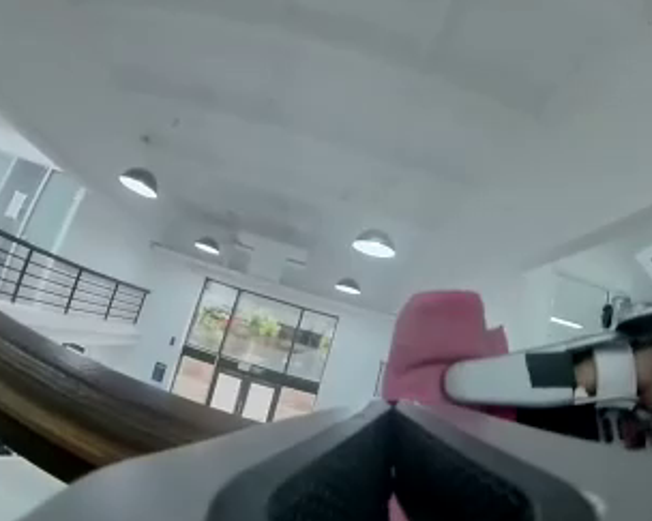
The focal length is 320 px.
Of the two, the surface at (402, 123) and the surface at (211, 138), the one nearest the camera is the surface at (402, 123).
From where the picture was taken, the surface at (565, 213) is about 6.1 feet away.
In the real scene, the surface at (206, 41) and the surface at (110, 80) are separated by 5.3 feet, point to point.
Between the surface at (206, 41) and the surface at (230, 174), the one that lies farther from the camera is the surface at (230, 174).
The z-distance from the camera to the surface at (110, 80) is 11.3 feet.
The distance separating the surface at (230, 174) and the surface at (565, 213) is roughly 14.6 feet.
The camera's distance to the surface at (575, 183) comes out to 5.9 feet.
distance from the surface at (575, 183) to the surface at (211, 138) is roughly 13.8 feet
